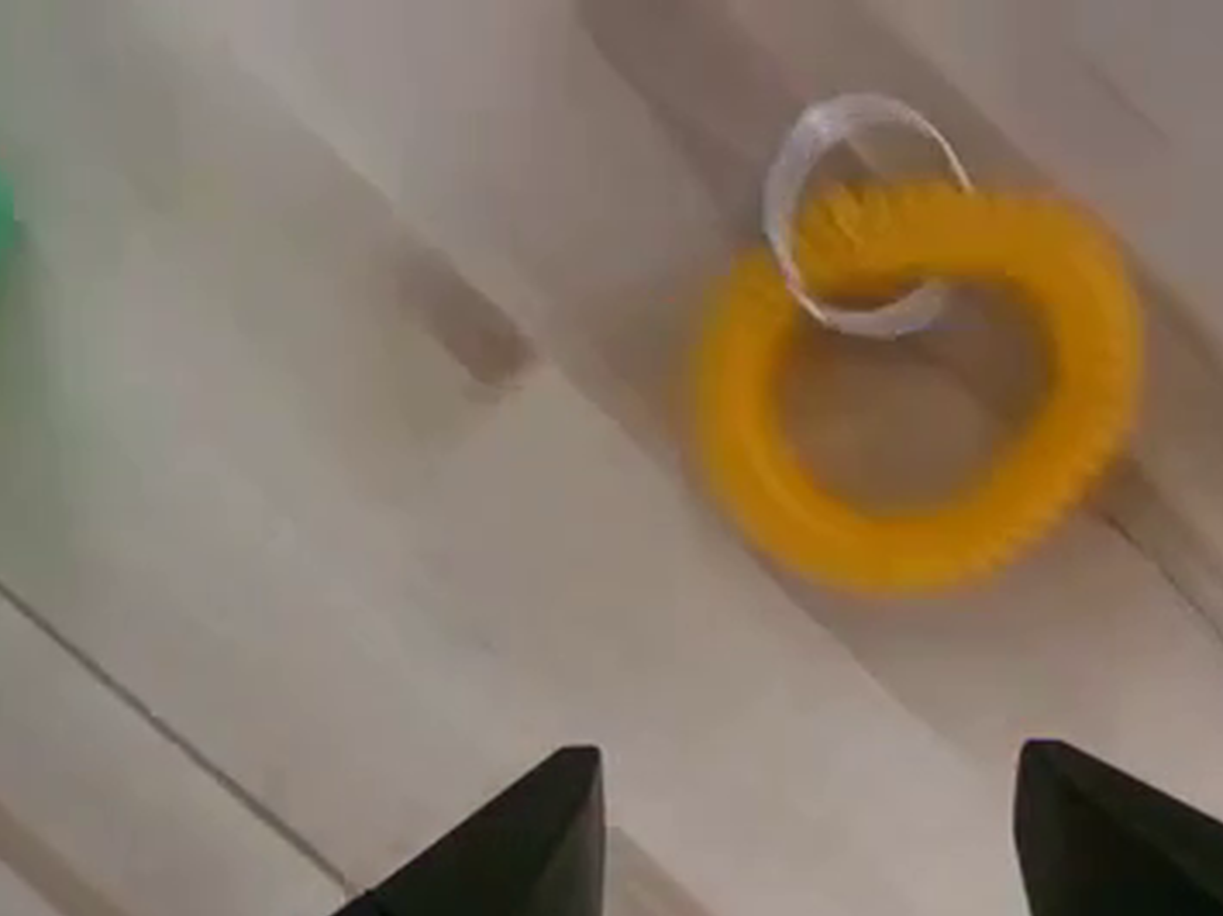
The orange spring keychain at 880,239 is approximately 1.9 inches in width.
